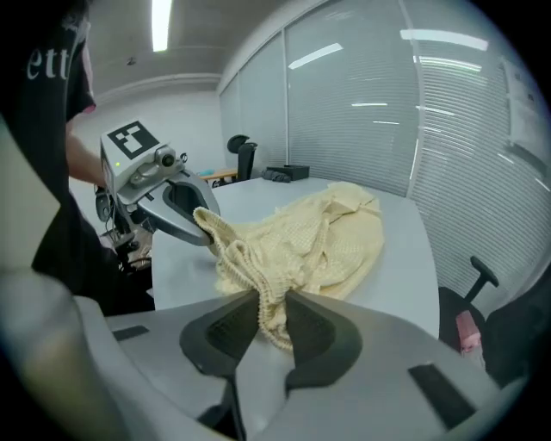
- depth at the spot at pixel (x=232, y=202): 49.0 cm
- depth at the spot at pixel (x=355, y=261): 19.0 cm
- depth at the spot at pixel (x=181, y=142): 208.9 cm
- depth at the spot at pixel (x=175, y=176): 14.9 cm
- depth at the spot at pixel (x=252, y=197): 53.4 cm
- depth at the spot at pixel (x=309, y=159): 105.3 cm
